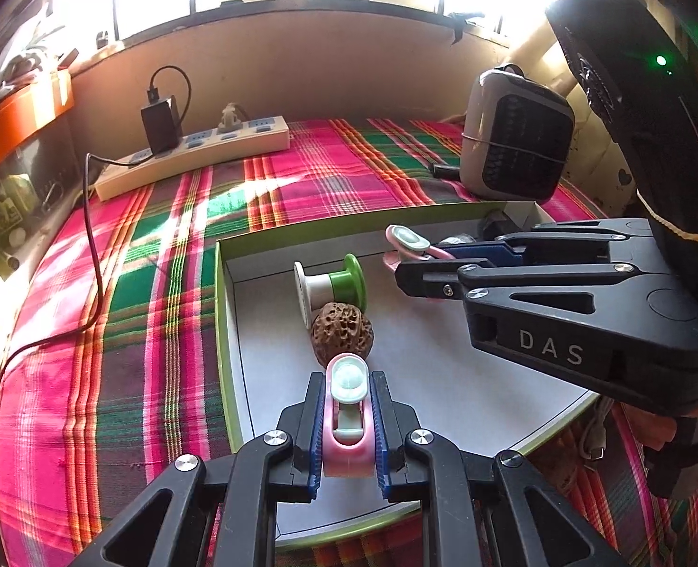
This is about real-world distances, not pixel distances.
[request] How far do you reckon the spot at [537, 144] is from the spot at [591, 261]?
[reply] 17.7 cm.
[request] Compared with the spot at [537, 144], is the spot at [575, 425] closer to the camera? (Y/N)
[reply] Y.
[request] Please estimate how far the spot at [243, 360] lies from the spot at [461, 475].
[reply] 11.4 cm.
[request] Which one's further back, the spot at [416, 408] or the spot at [534, 144]?
[reply] The spot at [534, 144].
[request] Find the distance between the spot at [591, 261] and the camera.
[reply] 9.8 cm.
[request] How much distance separates the camera from the spot at [243, 360]?
[reply] 13.7 cm.
